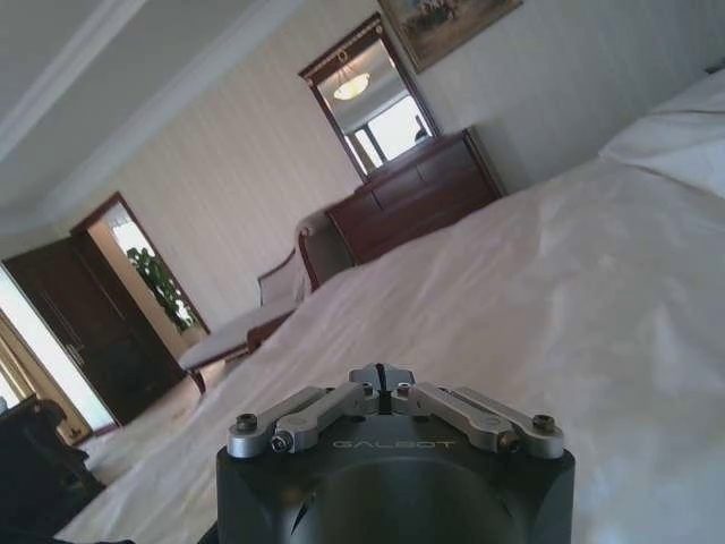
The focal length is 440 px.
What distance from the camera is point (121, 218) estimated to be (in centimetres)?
463.8

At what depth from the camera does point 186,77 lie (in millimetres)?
3660

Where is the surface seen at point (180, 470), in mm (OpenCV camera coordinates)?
(-311, 344, 778)

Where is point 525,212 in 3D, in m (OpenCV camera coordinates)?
(0.431, -0.163, 1.140)

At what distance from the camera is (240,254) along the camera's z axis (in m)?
4.19

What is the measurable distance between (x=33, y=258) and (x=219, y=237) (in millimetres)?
1861

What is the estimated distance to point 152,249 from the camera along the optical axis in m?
4.49

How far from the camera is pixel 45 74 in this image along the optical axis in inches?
113.55

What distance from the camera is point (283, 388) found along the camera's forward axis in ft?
2.89

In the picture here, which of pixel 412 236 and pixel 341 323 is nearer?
pixel 341 323

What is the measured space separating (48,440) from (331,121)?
3.01 meters

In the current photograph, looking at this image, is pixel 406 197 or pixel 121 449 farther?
pixel 121 449

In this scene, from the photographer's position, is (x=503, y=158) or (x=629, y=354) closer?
(x=629, y=354)

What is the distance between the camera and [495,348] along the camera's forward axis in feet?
1.91

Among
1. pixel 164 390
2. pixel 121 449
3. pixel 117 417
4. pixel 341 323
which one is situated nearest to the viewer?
pixel 341 323

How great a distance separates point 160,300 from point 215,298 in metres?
1.25

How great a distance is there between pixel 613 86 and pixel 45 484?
458.5 centimetres

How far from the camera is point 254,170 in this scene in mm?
3860

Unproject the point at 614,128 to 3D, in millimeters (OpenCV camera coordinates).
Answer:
(1711, -980, 2930)

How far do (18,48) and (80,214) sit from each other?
93.66 inches

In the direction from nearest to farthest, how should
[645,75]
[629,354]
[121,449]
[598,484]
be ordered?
1. [598,484]
2. [629,354]
3. [645,75]
4. [121,449]

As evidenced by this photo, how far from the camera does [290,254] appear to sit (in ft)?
13.21

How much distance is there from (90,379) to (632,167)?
15.662ft
